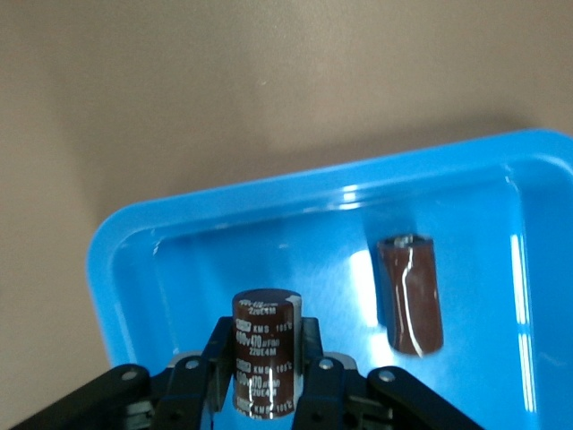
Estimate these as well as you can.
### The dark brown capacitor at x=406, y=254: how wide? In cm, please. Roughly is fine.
2

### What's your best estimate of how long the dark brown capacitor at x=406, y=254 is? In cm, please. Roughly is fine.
6

